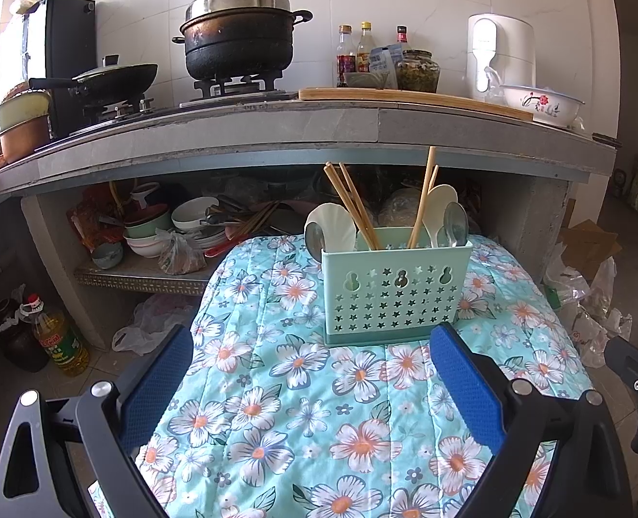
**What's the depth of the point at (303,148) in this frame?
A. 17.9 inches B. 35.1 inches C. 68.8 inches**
A

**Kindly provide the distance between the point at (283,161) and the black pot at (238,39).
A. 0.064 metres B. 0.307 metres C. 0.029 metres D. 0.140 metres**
B

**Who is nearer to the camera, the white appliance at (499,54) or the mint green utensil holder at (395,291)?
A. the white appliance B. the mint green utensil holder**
B

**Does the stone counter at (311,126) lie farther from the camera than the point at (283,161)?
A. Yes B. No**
B

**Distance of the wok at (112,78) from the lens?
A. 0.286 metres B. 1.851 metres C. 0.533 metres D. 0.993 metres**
C

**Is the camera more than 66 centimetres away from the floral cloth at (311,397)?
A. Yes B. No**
B

